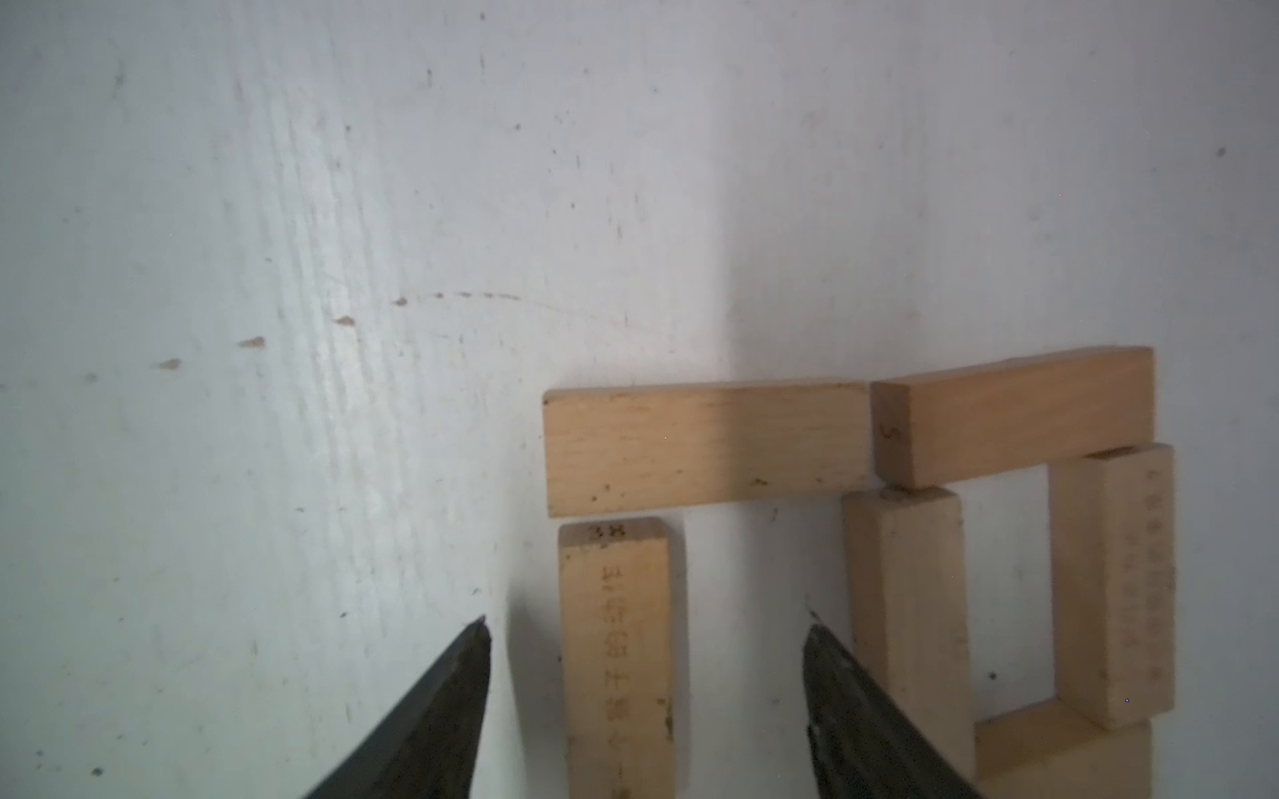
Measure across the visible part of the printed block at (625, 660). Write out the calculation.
Real size ≈ 2.5 cm
Opposite edges: (562, 663), (673, 659)
Apparent size = √((673 − 562)² + (663 − 659)²) = 111 px
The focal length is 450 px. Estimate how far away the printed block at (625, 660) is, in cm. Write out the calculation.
Depth = focal length × real size / apparent size = 450 × 2.5 / 111 = 10.1 cm
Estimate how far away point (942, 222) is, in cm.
12.2
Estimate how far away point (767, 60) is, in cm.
11.1
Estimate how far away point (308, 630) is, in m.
0.10
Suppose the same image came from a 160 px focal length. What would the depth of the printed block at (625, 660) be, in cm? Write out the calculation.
Depth = focal length × real size / apparent size = 160 × 2.5 / 111 = 3.6 cm
